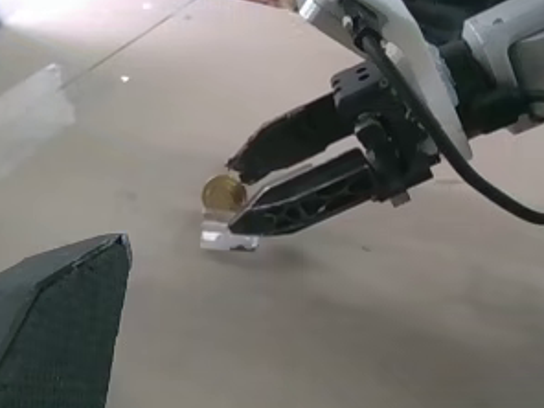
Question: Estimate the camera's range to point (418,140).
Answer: 30.8 cm

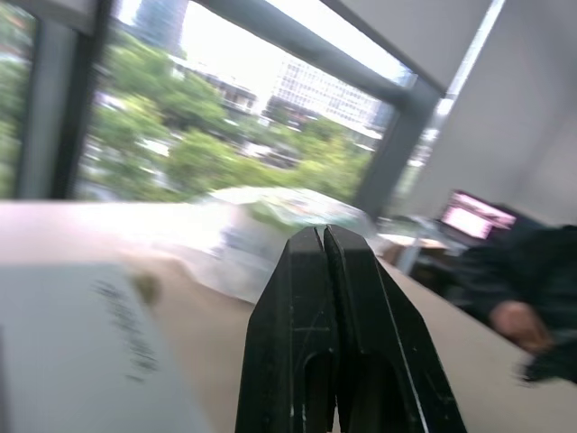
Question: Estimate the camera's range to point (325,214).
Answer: 56.8 cm

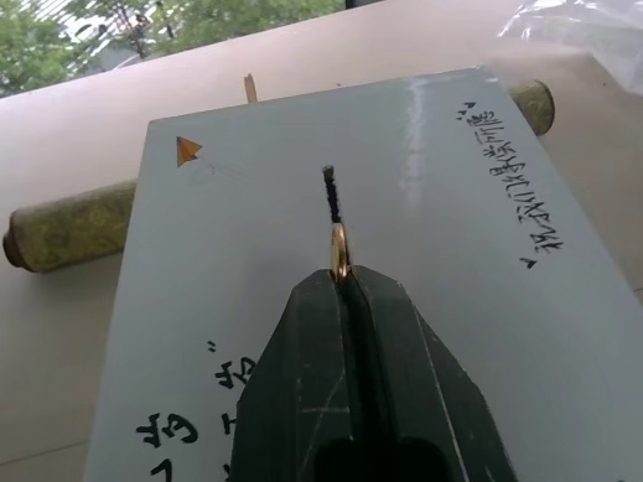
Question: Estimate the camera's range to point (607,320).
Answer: 10.9 cm

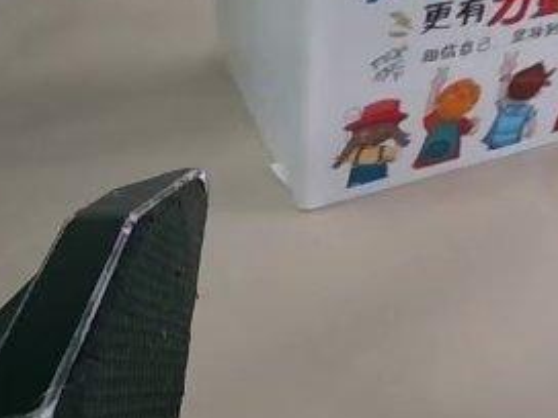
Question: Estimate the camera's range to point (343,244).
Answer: 33.1 cm

